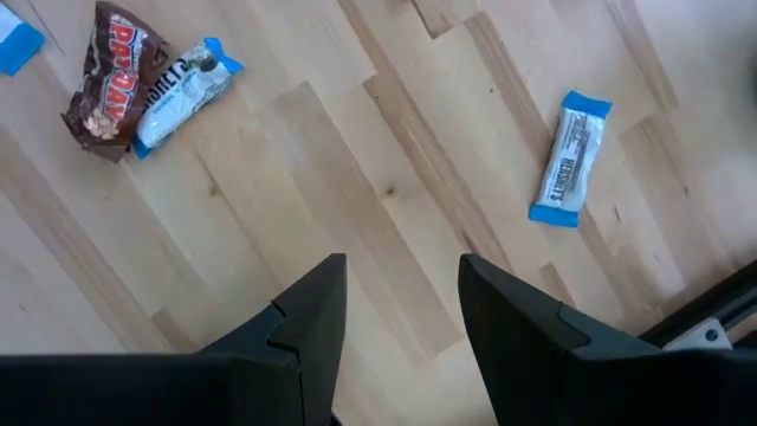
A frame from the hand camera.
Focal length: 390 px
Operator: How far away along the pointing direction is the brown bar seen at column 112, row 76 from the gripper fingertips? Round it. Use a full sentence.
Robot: Looking down the gripper's axis, the fingertips are behind the brown bar seen at column 112, row 76 by 0.14 metres.
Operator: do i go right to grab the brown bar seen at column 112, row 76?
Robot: no
